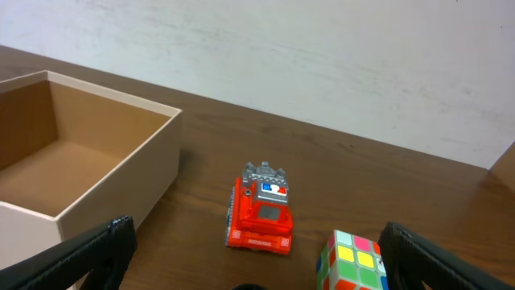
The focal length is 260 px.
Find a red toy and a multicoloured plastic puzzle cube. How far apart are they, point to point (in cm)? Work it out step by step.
Red toy: pixel (260, 224), depth ≈ 26.6 cm
Multicoloured plastic puzzle cube: pixel (349, 264), depth ≈ 22.6 cm
Difference across the image ≈ 8.1 cm
Depth difference = 26.6 − 22.6 = 4.0 cm
Total distance = √(difference across the image² + depth difference²) = √(8.1² + 4.0²) = 9.0 cm
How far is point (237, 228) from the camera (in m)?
0.273
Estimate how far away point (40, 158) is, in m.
0.332
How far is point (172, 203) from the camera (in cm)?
32.0
